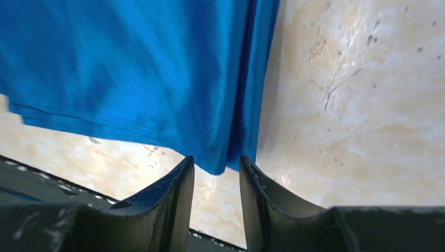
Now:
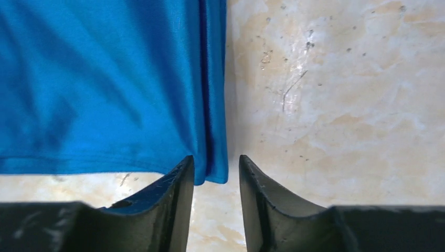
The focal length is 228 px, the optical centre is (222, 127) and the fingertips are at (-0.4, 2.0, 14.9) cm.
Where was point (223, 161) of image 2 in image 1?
[249, 151]
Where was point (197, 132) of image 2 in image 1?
[221, 123]
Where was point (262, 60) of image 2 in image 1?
[312, 50]
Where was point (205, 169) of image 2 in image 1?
[226, 159]
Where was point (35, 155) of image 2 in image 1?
[75, 115]
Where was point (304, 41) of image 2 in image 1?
[365, 34]
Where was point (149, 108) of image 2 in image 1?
[182, 88]
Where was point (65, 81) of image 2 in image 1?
[107, 48]
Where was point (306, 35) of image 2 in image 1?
[370, 27]
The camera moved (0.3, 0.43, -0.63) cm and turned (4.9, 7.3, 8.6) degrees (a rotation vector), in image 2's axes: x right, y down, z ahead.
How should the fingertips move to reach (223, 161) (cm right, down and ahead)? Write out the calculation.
Same point in image 1: (249, 151)
Lens distortion: small
Without the rotation = (249, 151) rotated by (-4.9, -7.3, -8.6) degrees = (225, 168)
Parallax in y = 168 - 161 = 7 px, too small to triangulate
Depth ~ 16.5 cm
Right of the camera = (x - centre x) * depth / focal length = (223 - 222) * 16.5 / 228 = 0.1 cm
Down from the camera = (y - centre y) * depth / focal length = (161 - 127) * 16.5 / 228 = 2.5 cm
Offset = (right, down, depth) - fingertips = (0.1, 2.5, 16.5) - (-0.4, 2.0, 14.9) = (0.5, 0.5, 1.6) cm
Between the fingers? maybe
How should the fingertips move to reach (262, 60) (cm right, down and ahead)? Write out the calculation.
Same point in image 1: (312, 50)
Lens distortion: small
Without the rotation = (312, 50) rotated by (-4.9, -7.3, -8.6) degrees = (268, 64)
Parallax in x = 268 - 262 = 6 px, too small to triangulate
Depth ~ 14.5 cm
Right of the camera = (x - centre x) * depth / focal length = (262 - 222) * 14.5 / 228 = 2.5 cm
Down from the camera = (y - centre y) * depth / focal length = (60 - 127) * 14.5 / 228 = -4.3 cm
Offset = (right, down, depth) - fingertips = (2.5, -4.3, 14.5) - (-0.4, 2.0, 14.9) = (2.9, -6.3, -0.4) cm
Between the fingers? no
